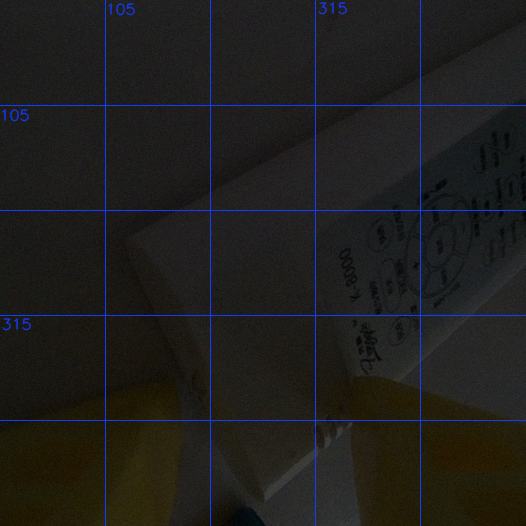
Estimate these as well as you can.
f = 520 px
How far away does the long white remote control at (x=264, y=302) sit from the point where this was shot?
0.077m

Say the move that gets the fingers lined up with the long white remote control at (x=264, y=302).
Right: 0.000m; up: 0.026m

